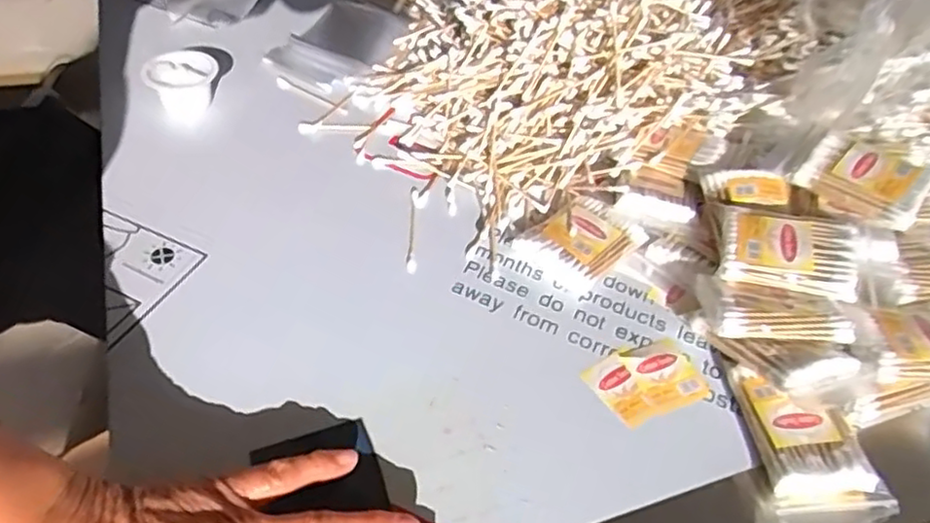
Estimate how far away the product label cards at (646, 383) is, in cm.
39.6
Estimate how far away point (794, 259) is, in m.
0.400
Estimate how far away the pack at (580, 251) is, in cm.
45.6
